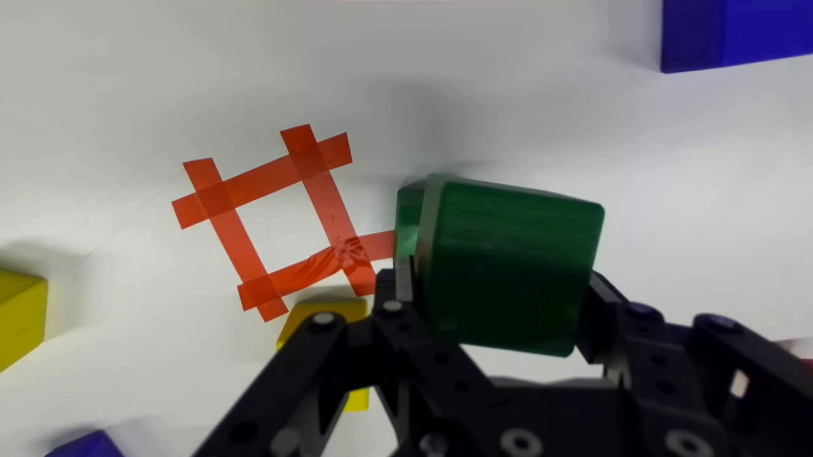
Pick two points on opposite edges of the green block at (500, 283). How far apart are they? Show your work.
True size ~ 5.2 cm
Edges: (490, 346), (516, 187)
Size in pixels = sqrt((516 - 490)**2 + (346 - 187)**2) = 161 px
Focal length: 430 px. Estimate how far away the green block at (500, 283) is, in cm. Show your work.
Distance from the camera = focal length * true size / size in pixels = 430 * 5.2 / 161 = 13.9 cm
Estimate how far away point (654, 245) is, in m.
0.287
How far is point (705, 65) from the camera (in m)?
0.220
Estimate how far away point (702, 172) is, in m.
0.274
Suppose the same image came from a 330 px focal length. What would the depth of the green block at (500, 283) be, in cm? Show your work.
Distance from the camera = focal length * true size / size in pixels = 330 * 5.2 / 161 = 10.7 cm
